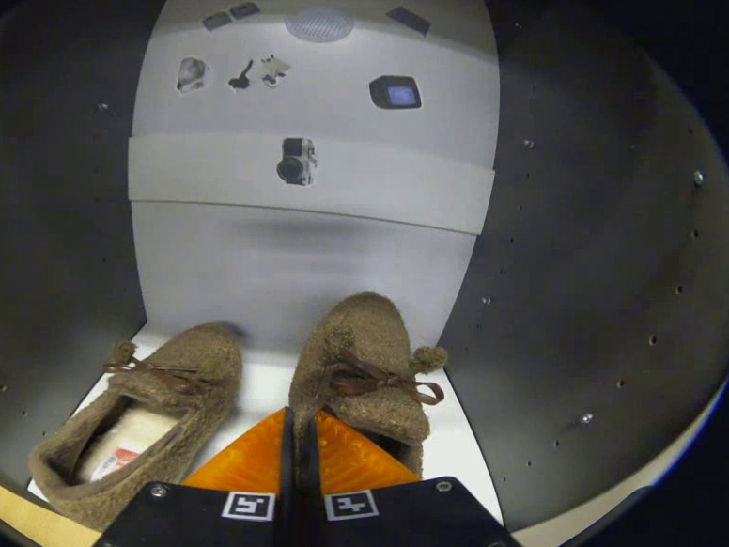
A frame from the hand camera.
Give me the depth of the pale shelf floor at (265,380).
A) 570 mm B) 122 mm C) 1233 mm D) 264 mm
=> D)
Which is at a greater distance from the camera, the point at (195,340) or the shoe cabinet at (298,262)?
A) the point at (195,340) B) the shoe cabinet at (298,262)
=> B)
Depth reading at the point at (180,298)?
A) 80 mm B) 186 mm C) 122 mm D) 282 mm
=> D)
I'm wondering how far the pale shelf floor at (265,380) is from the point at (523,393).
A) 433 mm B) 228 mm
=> B)
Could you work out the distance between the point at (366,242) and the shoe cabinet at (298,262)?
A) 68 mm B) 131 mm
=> A)
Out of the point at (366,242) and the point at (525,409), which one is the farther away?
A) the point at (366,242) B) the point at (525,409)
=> A)
